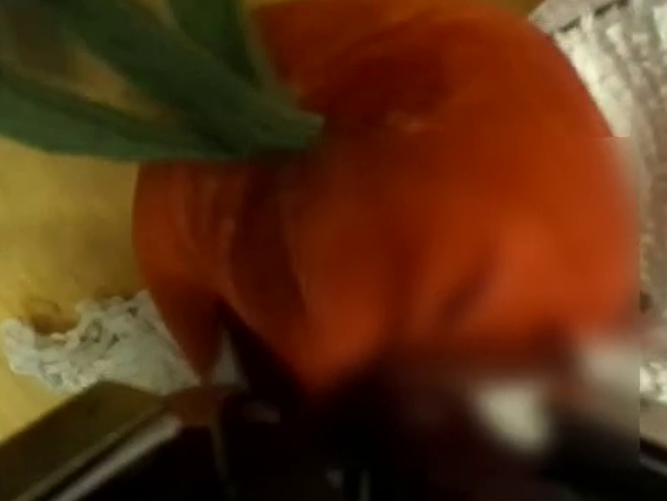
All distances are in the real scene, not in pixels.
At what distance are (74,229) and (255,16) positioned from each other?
0.059 m

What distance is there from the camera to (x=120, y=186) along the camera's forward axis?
0.634 ft

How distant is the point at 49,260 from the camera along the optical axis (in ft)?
0.667

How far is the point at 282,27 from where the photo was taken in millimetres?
163

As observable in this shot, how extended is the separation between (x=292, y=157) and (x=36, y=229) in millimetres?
72

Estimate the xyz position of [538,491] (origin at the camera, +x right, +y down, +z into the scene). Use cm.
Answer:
(2.0, 2.4, 11.1)

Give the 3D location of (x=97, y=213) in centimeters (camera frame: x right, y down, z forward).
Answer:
(-4.5, -0.7, 19.7)

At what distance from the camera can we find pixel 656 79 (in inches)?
7.48

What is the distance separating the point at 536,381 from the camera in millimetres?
129

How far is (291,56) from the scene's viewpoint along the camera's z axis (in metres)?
0.159

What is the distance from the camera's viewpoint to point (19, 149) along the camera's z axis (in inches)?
7.20

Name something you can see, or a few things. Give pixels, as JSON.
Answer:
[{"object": "orange toy", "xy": [408, 162]}]

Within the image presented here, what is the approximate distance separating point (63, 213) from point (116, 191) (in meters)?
0.011

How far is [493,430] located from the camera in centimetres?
12.8

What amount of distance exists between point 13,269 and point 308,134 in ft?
0.276
